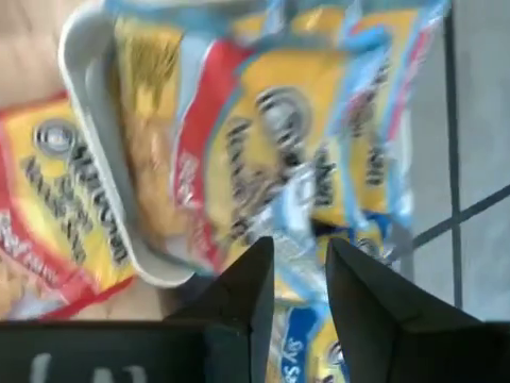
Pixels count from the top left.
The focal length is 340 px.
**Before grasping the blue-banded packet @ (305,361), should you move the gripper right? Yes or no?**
yes

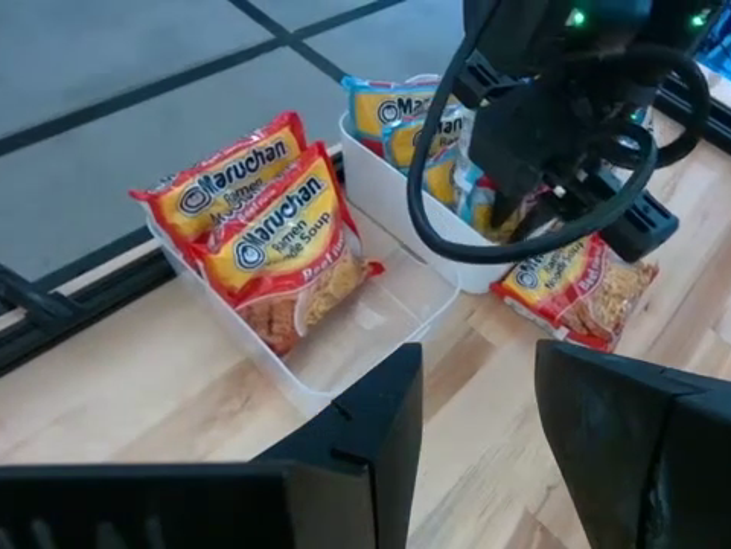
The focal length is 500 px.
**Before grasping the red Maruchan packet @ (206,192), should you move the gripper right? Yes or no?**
no

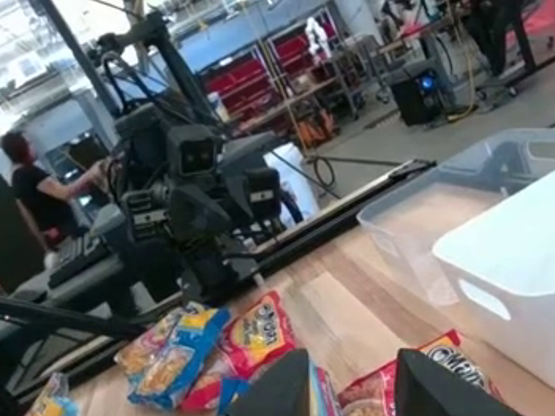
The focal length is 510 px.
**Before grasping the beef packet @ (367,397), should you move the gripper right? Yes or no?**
yes

